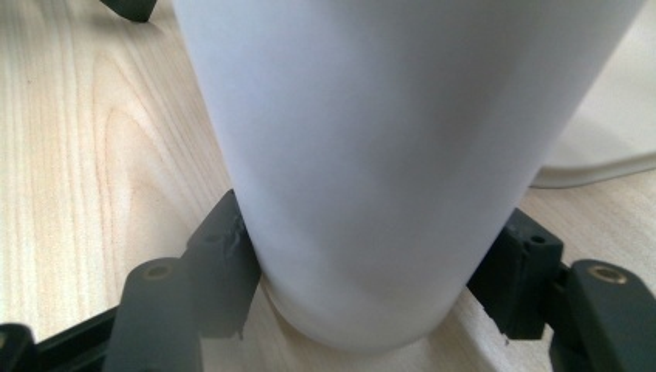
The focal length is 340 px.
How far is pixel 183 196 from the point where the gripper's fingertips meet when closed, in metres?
0.064

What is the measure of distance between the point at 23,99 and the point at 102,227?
0.083m

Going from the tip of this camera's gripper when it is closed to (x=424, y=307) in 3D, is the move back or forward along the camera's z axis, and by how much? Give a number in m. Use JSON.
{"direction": "back", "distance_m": 0.039}

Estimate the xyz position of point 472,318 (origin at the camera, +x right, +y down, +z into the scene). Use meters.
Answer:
(0.042, 0.038, 0.096)

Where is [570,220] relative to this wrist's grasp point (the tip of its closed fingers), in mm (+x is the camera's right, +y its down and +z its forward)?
(78, 6, 8)

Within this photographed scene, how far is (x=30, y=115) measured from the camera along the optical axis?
0.145 m

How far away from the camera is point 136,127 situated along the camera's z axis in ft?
0.466

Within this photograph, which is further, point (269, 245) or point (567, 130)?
point (567, 130)

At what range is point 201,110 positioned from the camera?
0.484 ft

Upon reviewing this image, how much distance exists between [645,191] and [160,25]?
0.233 metres

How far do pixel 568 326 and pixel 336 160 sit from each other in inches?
2.28

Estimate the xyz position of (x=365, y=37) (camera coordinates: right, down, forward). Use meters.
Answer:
(0.004, -0.016, 0.035)

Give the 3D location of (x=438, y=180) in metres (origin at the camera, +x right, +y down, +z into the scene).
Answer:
(0.016, -0.001, 0.047)

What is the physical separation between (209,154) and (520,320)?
0.117 m

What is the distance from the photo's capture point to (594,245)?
11.6 cm

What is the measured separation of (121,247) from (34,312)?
2.9cm

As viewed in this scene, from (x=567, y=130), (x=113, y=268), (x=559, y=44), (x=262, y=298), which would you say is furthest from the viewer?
(x=567, y=130)

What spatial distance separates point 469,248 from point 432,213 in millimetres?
17

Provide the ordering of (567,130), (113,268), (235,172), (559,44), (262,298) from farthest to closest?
(567,130), (113,268), (262,298), (235,172), (559,44)

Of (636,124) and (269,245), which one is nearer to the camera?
(269,245)

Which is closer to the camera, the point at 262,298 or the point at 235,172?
the point at 235,172

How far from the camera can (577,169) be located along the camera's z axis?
12.8 centimetres

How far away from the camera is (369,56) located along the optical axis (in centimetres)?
3.7

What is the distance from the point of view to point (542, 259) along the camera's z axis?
68 millimetres

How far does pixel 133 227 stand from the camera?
11.8cm

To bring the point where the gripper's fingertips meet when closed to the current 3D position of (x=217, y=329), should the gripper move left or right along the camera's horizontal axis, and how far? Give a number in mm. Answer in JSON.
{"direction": "left", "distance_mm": 33}

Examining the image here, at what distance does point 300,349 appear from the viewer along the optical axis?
9.5 centimetres
